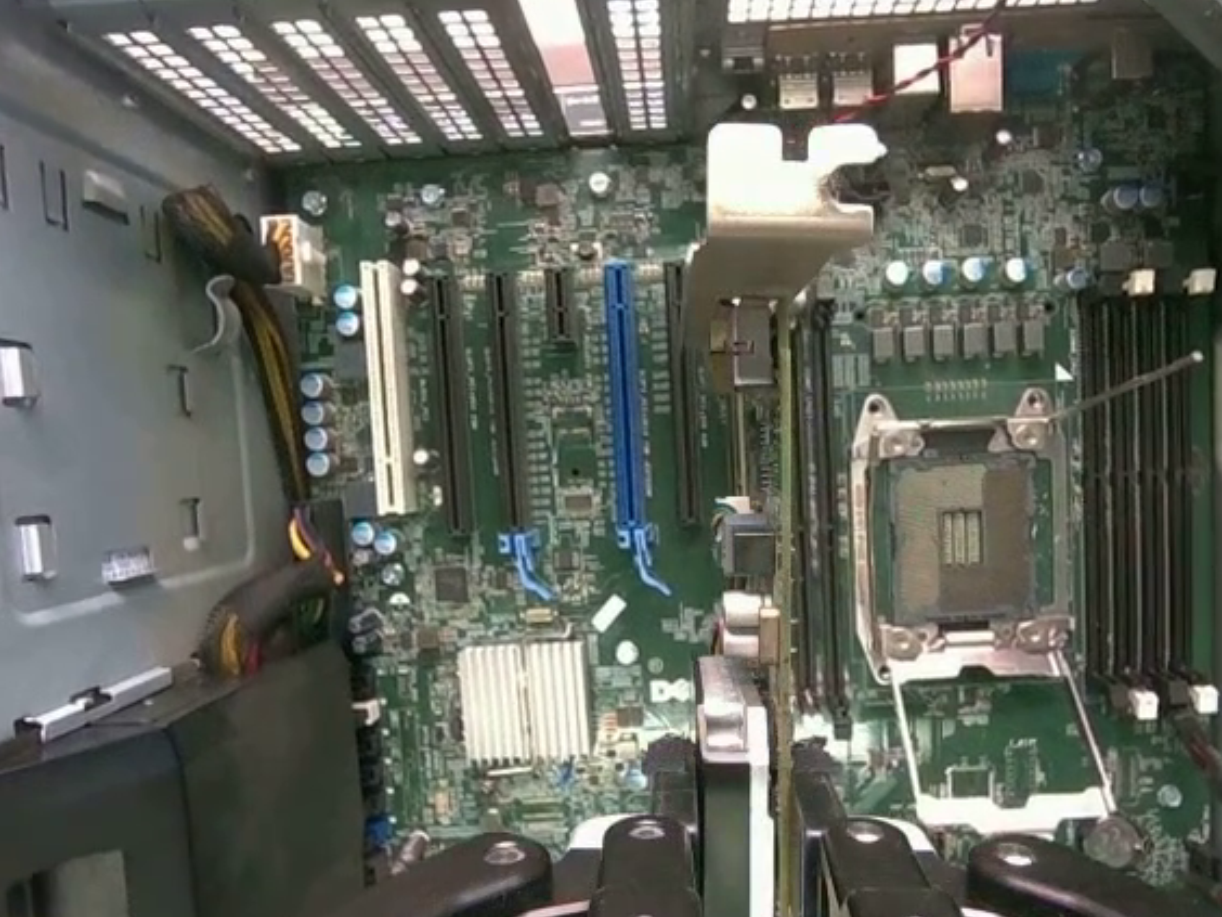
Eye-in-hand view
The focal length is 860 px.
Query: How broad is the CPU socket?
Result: ~7.6 centimeters
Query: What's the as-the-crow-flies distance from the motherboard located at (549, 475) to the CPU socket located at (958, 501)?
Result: ~14.4 centimeters
